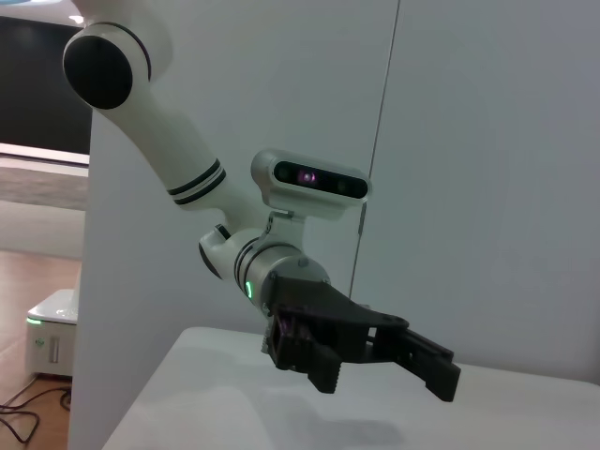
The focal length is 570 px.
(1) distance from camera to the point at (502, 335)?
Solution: 81.9 centimeters or so.
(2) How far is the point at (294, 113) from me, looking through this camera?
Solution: I'd estimate 76.6 centimeters.
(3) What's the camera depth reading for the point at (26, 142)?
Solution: Roughly 548.7 centimeters.
